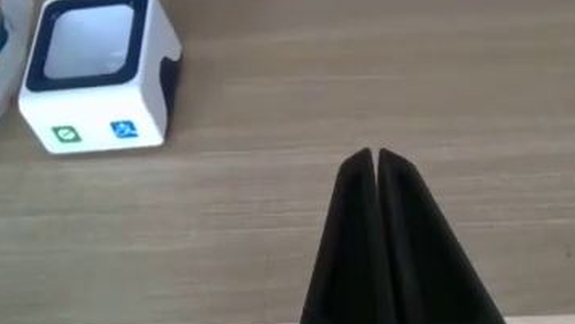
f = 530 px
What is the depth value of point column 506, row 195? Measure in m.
0.364 m.

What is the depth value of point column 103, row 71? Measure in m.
0.409 m.

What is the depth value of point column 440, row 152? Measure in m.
0.395 m.

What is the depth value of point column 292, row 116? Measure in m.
0.435 m.

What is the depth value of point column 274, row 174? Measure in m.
0.402 m.

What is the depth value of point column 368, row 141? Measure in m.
0.410 m.

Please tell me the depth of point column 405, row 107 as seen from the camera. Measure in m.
0.426 m.

